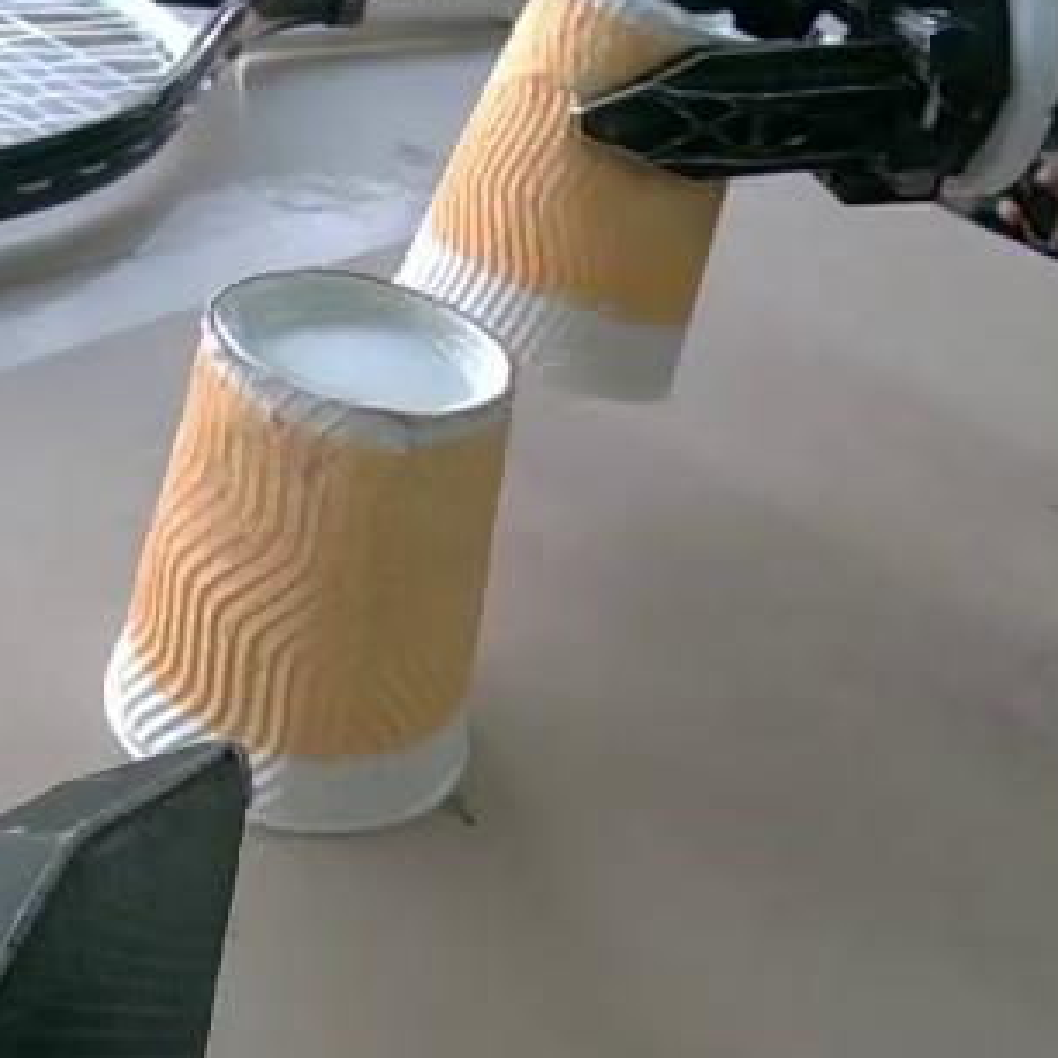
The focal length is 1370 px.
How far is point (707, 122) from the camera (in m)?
0.30
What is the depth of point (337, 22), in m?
0.62
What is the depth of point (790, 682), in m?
0.33
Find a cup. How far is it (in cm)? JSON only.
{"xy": [316, 544], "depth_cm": 21.9}
